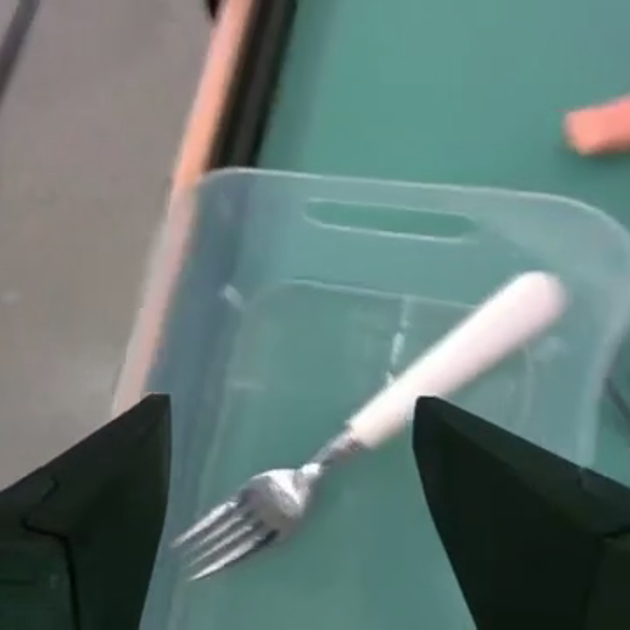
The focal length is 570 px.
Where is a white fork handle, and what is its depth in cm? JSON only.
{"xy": [524, 307], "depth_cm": 20.4}
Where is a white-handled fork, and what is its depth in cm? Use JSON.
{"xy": [259, 515], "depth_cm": 22.5}
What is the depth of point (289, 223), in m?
0.256
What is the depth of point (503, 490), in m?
0.075
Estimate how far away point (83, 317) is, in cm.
126.0
